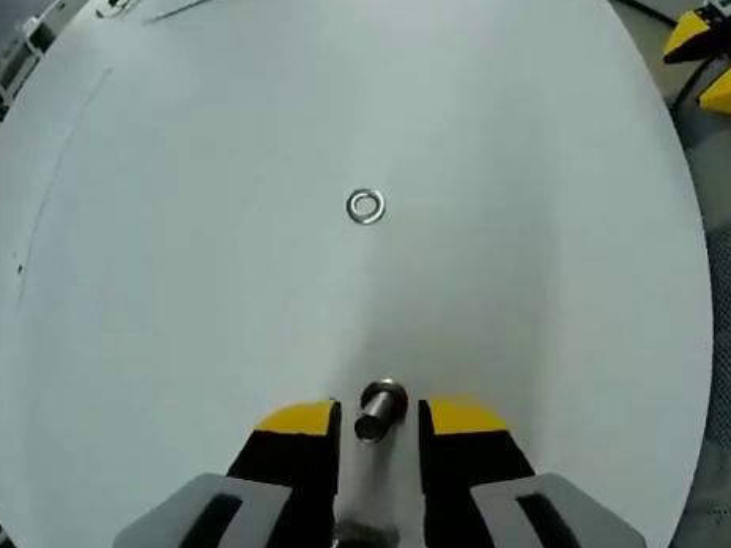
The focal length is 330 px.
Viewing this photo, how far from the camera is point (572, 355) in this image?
0.457 feet

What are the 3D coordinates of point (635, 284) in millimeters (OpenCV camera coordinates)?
(150, 8, 141)

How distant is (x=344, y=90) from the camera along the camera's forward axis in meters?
0.191

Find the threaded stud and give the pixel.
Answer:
(378, 410)

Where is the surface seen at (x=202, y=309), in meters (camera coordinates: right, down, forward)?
(-0.091, 0.021, 0.170)

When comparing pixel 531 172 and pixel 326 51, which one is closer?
pixel 531 172

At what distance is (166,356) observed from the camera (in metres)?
0.167

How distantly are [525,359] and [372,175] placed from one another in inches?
4.86

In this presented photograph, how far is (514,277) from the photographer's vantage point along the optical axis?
0.499ft

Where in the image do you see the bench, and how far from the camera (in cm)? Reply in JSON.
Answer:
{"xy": [166, 265], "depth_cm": 18.0}

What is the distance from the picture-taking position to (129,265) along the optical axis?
18.4 cm

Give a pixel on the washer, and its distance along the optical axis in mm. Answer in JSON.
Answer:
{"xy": [366, 205], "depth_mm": 171}

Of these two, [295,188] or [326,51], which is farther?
[326,51]

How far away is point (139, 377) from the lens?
6.53 inches

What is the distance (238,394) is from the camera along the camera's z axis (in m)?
0.157

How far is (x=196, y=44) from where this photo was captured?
234 mm

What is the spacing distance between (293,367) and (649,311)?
197mm

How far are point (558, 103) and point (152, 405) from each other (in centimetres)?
32.1

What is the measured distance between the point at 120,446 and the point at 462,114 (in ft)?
1.017

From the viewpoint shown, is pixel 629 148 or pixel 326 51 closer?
pixel 629 148
